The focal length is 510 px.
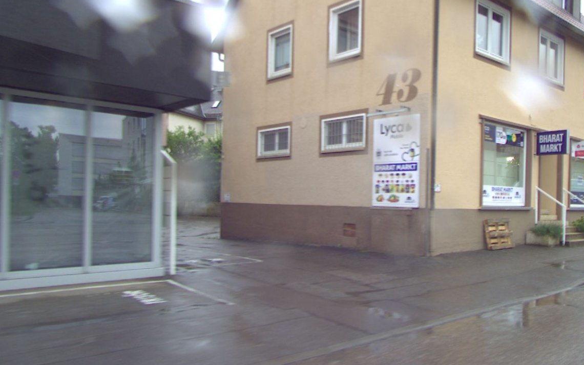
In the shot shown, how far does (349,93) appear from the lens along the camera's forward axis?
14114 millimetres

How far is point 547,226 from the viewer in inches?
571

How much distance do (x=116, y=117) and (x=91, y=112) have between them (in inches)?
15.7

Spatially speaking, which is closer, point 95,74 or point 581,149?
point 95,74

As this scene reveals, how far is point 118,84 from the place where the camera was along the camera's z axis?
751cm

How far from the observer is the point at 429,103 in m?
12.0

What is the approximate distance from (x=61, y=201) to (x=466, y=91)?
9712 millimetres

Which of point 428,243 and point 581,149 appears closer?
point 428,243

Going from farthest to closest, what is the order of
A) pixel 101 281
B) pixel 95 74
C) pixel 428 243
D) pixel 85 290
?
pixel 428 243, pixel 101 281, pixel 85 290, pixel 95 74

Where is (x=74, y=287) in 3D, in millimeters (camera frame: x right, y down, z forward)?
(-3338, 1572, 8014)

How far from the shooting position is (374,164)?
13266mm

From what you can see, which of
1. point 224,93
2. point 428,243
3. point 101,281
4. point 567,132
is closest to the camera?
point 101,281

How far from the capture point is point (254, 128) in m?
17.8

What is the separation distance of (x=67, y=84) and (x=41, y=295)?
313cm

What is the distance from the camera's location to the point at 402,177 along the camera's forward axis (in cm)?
1248

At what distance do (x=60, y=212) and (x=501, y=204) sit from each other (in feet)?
36.4

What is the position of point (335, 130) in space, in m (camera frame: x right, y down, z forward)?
(1.28, -1.43, 14.59)

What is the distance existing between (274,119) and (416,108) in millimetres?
5834

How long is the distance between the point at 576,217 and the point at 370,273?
11.2 metres

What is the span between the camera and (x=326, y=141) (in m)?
14.9

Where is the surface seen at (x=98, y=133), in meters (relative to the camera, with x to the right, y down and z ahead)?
(-3.18, -0.77, 8.63)

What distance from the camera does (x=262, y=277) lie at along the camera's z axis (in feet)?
30.0

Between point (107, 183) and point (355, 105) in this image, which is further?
point (355, 105)
